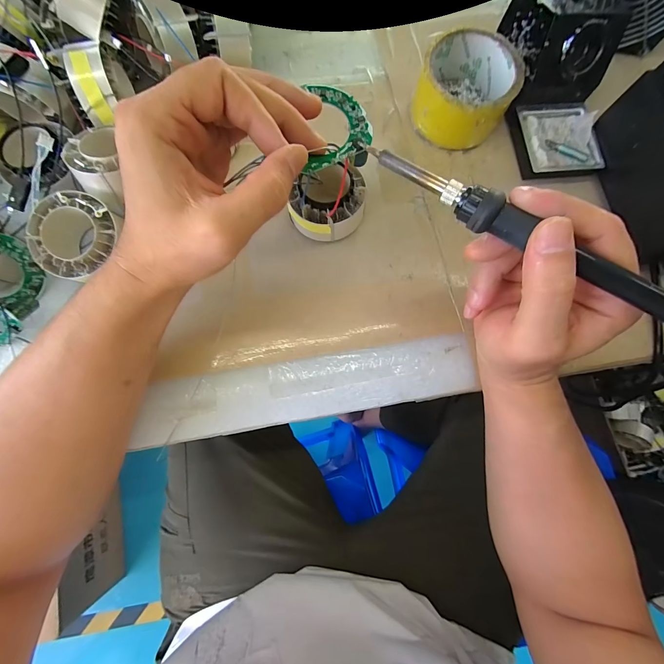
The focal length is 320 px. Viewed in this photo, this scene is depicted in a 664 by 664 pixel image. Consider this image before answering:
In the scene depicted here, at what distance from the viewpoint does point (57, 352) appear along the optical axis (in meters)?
0.183

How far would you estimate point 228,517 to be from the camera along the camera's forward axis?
38.6cm

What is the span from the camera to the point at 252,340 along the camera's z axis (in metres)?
0.271

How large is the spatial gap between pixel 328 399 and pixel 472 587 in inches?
11.86

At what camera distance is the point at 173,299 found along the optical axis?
0.656 feet

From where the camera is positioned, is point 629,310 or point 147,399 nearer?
point 629,310

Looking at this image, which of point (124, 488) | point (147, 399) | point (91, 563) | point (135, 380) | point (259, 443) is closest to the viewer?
point (135, 380)

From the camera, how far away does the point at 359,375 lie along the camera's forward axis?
0.879 ft

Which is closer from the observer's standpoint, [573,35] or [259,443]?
[573,35]

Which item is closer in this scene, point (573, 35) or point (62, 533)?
point (62, 533)

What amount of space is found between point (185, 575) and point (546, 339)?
458 mm

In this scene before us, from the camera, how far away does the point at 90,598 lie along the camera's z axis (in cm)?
76.5

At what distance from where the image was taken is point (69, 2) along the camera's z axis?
0.769 feet

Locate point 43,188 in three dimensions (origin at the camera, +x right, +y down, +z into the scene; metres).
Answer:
(-0.232, -0.115, 0.257)

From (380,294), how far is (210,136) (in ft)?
0.558

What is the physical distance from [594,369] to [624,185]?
162mm

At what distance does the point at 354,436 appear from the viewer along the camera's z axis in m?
0.791

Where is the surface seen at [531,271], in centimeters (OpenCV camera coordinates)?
(9.9, -3.0, 15.8)

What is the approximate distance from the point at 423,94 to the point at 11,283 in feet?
1.298

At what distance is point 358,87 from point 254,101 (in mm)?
220

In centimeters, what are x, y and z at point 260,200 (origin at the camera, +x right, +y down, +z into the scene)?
(-3.5, -6.5, 15.8)

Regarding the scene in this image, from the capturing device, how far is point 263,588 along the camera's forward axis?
1.073 feet

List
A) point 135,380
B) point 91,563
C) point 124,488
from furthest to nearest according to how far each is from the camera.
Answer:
1. point 124,488
2. point 91,563
3. point 135,380
